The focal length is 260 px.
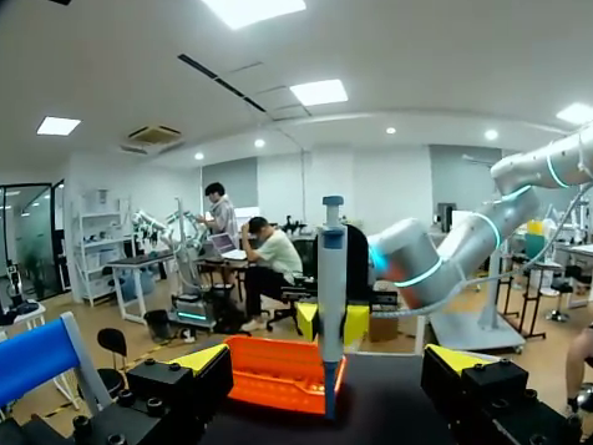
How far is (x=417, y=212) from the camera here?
484.2 cm

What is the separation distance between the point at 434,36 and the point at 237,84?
2.037 m

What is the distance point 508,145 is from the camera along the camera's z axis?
3853 mm

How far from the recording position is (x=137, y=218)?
99.16 inches

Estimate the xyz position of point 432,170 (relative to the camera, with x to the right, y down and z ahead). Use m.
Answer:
(2.697, -1.117, 4.750)

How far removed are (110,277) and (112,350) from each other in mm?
3244

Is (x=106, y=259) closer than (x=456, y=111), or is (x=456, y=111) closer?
(x=456, y=111)

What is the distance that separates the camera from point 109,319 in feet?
8.876

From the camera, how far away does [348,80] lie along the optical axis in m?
2.643

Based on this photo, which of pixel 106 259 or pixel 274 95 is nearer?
pixel 274 95

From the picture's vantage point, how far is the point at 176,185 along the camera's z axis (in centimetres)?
581.6

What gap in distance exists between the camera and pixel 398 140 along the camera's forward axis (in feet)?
15.175

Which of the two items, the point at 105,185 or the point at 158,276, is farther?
the point at 158,276

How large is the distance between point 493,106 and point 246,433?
4.099 m

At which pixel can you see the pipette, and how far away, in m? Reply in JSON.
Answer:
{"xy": [332, 302], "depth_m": 0.208}

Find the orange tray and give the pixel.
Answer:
(277,377)

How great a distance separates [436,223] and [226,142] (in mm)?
4292

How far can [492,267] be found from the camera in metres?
1.796

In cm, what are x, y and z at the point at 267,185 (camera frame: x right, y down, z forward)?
(-65.9, -83.9, 587.4)
